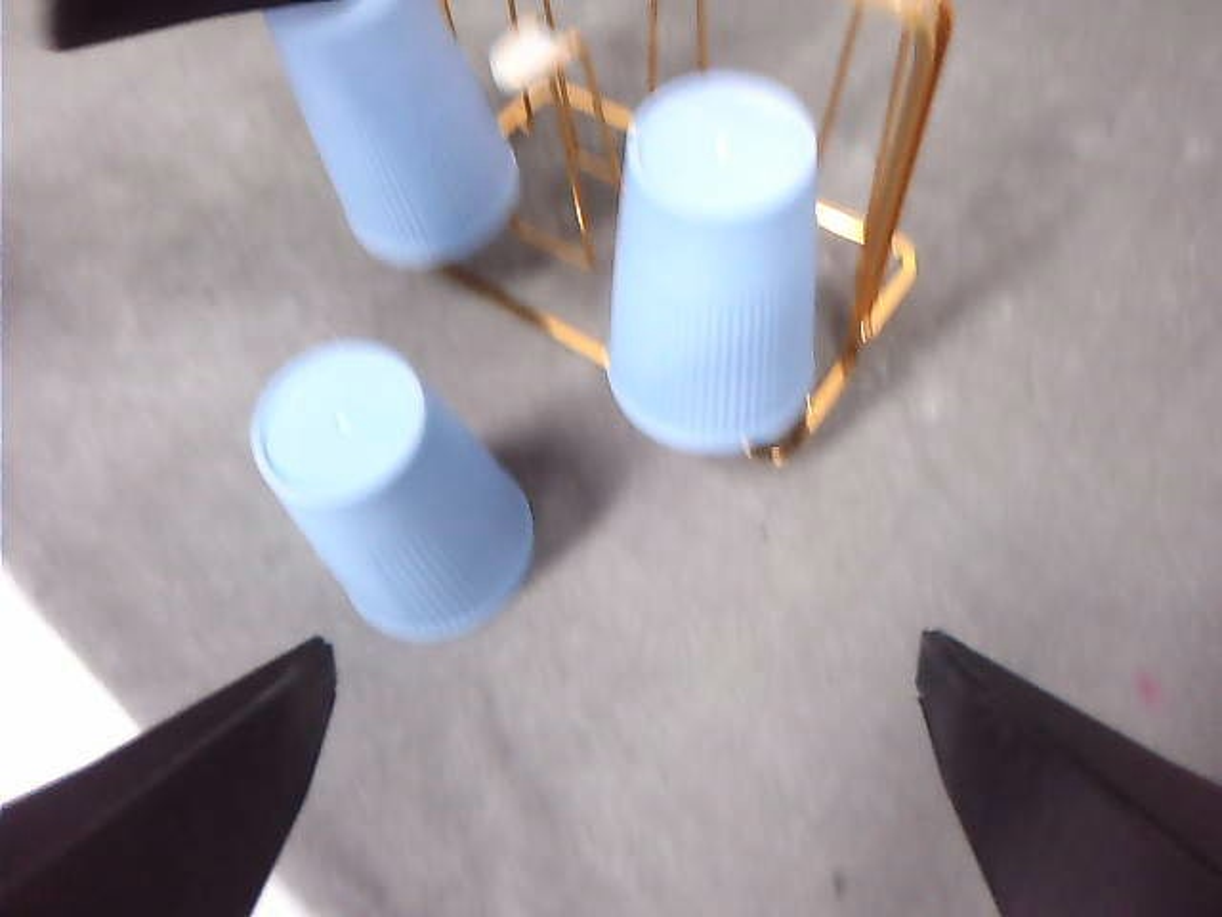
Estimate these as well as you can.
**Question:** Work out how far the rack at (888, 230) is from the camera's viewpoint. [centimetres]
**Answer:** approx. 30.9 centimetres

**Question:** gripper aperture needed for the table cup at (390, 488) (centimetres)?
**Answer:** approx. 6.5 centimetres

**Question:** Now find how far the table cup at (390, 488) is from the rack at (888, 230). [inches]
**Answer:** approx. 7.7 inches

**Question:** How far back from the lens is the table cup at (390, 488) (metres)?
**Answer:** approx. 0.268 metres

